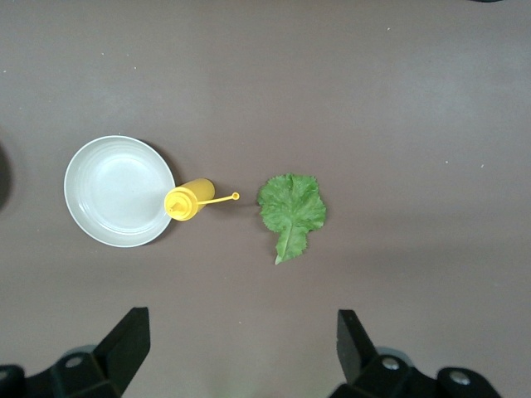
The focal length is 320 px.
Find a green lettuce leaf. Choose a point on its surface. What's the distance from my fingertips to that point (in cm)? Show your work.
Where the fingertips would meet: at (246, 317), depth ~ 16.4 cm
Green lettuce leaf: at (294, 211), depth ~ 57.2 cm
Forward = object depth - fingertip depth = 57.2 - 16.4 = 40.8 cm
Right of the fingertips ~ 5.8 cm
Down from the fingertips ~ -4.1 cm
Distance = sqrt(forward**2 + right**2 + down**2) = sqrt(40.8**2 + 5.8**2 + (-4.1)**2) = 41.4 cm
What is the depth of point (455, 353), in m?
0.63
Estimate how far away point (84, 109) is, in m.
0.56
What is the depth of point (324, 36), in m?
0.54
